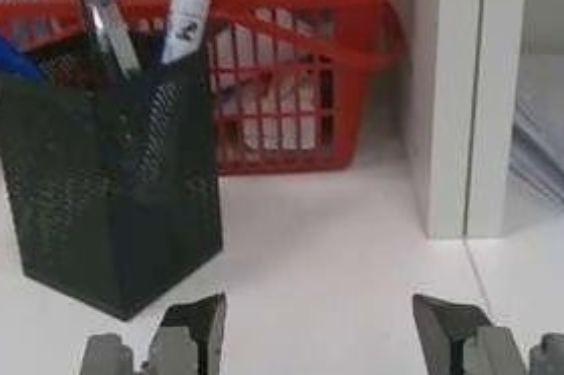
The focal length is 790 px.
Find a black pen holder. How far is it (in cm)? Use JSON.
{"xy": [107, 164], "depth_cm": 32.2}
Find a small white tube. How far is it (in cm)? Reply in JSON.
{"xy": [188, 9], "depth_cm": 34.7}
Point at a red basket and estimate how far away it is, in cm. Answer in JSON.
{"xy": [301, 15], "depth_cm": 42.7}
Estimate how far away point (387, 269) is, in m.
0.381
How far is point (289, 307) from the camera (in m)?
0.357
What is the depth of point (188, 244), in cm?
37.6
